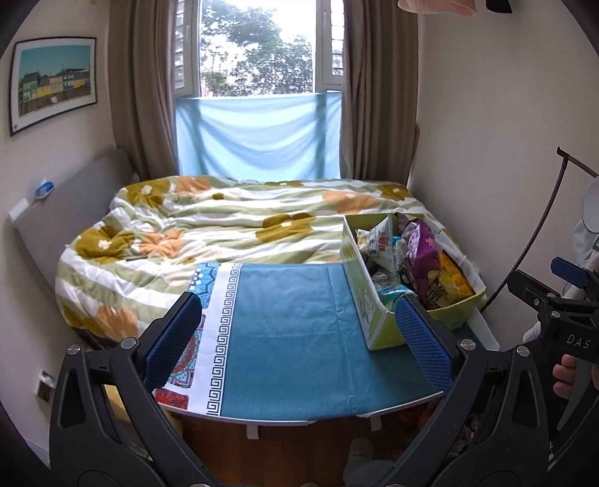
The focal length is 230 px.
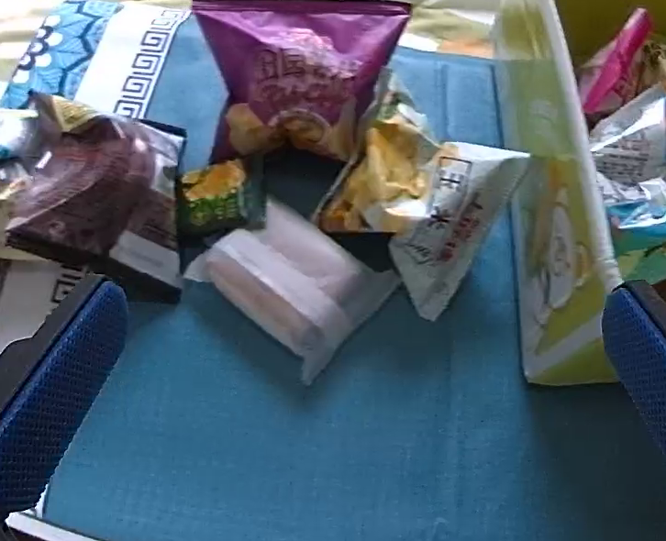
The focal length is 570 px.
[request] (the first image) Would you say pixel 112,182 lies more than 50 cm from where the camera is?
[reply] yes
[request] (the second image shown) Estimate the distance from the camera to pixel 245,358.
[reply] about 34.3 cm
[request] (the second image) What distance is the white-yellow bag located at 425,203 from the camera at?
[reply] about 31.8 cm
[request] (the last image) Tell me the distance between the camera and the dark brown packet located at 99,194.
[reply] about 29.6 cm
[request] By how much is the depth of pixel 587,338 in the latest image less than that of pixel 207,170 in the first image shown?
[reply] 132.4 cm
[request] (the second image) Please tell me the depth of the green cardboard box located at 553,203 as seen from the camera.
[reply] about 30.5 cm
